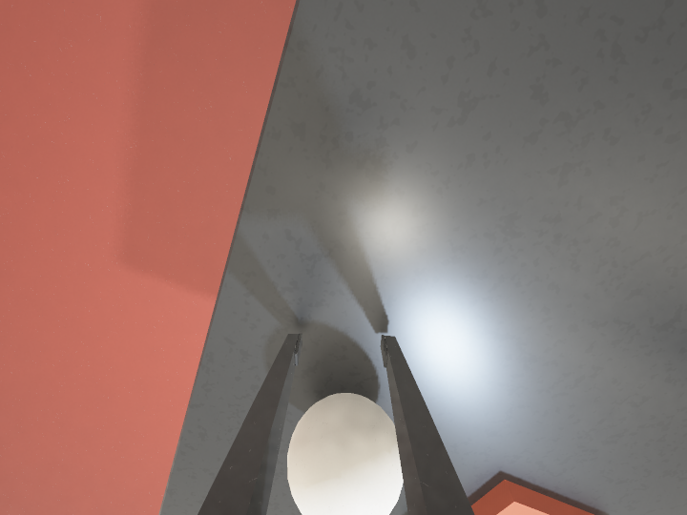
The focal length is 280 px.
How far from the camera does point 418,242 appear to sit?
0.15 m

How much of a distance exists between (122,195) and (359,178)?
1.07 metres

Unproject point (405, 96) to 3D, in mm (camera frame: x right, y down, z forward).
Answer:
(26, -69, 120)

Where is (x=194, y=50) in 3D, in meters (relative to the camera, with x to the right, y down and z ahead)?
(-0.401, -0.557, 0.752)

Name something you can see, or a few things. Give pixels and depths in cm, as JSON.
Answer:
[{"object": "ball", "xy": [344, 459], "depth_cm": 13.5}]

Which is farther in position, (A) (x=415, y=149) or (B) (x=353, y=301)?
(B) (x=353, y=301)

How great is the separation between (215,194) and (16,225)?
71.8cm

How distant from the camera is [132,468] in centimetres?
147.1

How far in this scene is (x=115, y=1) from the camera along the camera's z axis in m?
0.72

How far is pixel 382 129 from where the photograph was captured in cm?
12.6

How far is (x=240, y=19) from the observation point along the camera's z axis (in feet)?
2.37

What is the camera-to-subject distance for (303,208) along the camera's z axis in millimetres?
141

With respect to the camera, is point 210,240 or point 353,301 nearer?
point 353,301

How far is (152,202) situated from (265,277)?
0.98m

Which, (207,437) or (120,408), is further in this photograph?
(120,408)

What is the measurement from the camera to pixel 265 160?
13.2cm

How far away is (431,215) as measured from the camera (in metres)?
0.14

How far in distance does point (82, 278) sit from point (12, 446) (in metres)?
1.21
